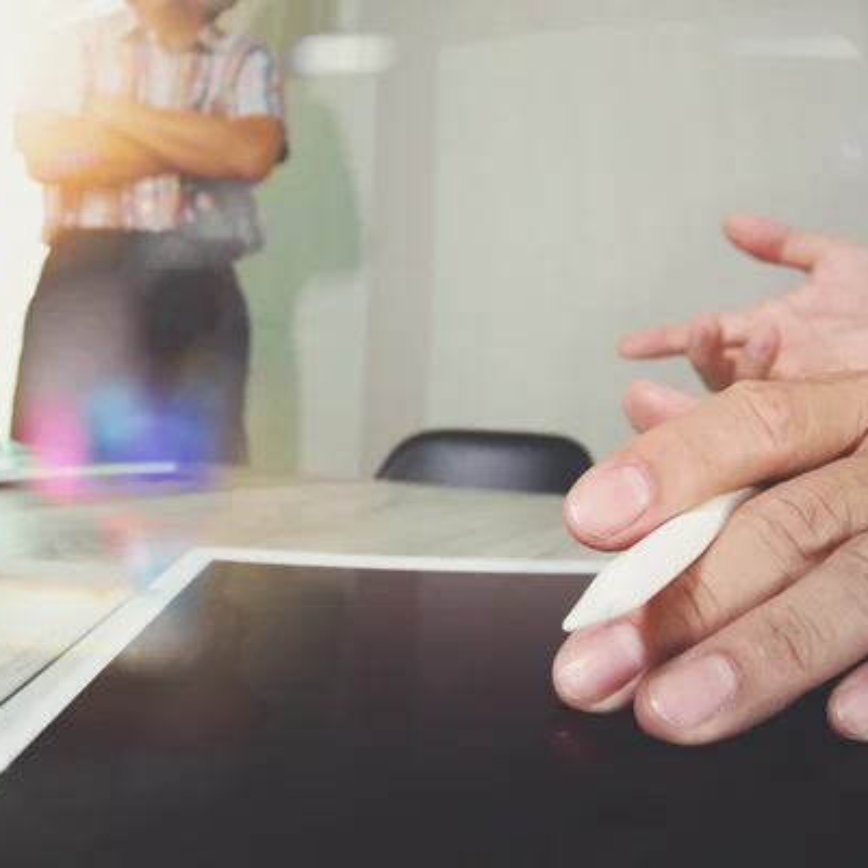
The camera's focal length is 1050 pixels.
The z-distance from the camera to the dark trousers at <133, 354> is 1.87 meters.
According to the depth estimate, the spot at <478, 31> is 2.04 meters from the camera.
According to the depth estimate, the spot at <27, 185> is 1.66 meters from the camera.
